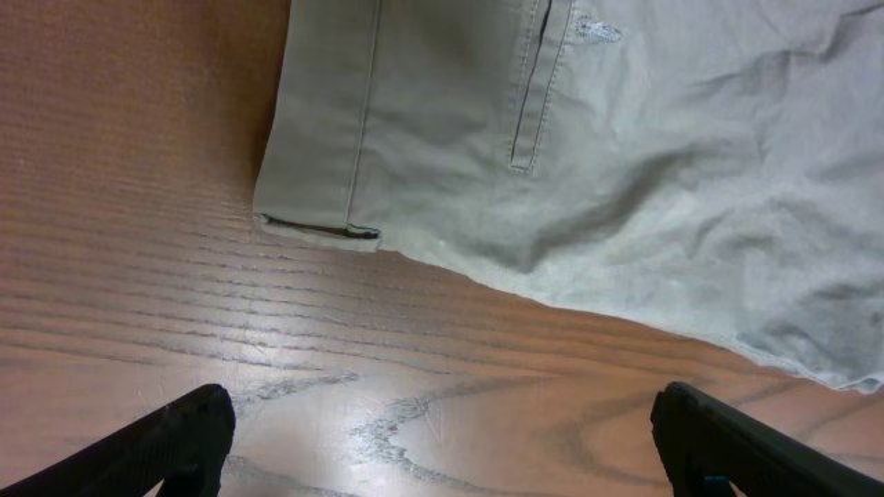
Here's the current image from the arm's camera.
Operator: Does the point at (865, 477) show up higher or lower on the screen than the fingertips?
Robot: lower
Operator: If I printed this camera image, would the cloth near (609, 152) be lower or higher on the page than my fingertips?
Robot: higher
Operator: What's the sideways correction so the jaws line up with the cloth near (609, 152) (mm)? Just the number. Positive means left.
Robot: -86
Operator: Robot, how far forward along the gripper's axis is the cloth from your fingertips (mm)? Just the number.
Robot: 160
